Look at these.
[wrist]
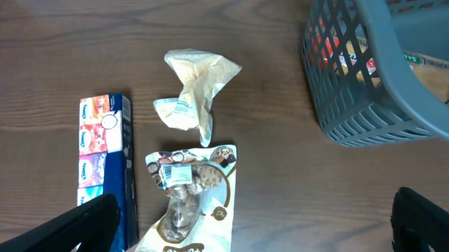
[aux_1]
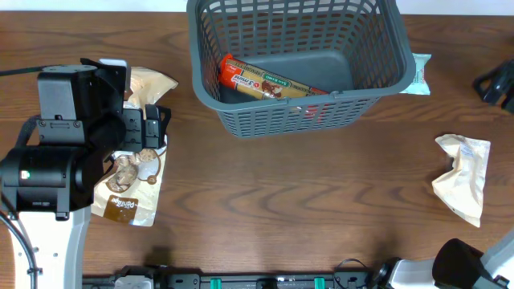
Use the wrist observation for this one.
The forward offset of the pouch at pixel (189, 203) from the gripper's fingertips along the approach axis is 7.9 inches.
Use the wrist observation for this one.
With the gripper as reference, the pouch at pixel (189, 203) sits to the left.
